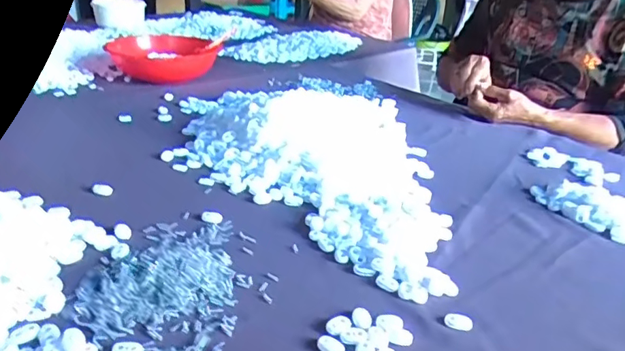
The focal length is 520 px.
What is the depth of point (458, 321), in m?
0.459
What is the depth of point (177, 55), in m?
1.101
